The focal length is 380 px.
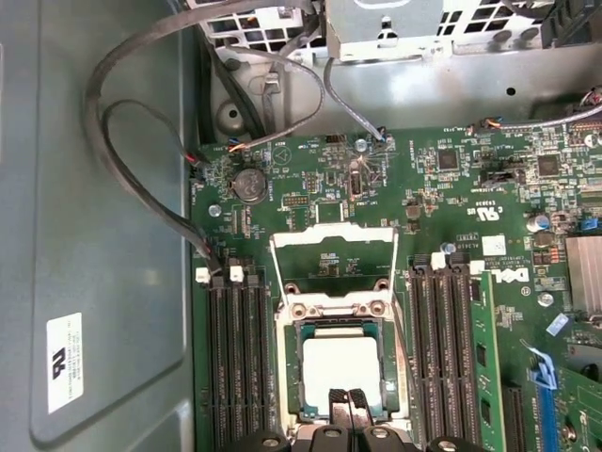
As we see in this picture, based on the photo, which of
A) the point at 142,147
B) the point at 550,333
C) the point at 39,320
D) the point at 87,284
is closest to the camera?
the point at 39,320

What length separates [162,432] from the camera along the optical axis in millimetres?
201

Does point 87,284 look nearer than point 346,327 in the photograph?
Yes

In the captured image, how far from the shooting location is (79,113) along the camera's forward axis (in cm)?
14.1

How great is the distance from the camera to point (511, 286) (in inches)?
8.60

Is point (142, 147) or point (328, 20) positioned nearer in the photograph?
point (328, 20)

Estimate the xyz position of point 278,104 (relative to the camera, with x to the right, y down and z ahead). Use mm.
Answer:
(-16, -87, 260)

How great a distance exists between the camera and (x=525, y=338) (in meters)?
0.215

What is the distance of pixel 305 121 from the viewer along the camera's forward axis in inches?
8.63

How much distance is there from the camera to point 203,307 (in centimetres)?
23.3

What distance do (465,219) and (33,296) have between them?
0.214 meters

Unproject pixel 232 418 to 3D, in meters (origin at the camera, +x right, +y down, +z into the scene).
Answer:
(-0.041, 0.114, 0.225)

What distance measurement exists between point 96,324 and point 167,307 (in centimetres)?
6.3

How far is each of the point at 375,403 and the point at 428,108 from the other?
0.613 ft

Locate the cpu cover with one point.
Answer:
(329, 232)

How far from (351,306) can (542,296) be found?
11.0 centimetres

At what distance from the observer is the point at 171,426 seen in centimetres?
21.2

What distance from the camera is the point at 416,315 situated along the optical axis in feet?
0.718
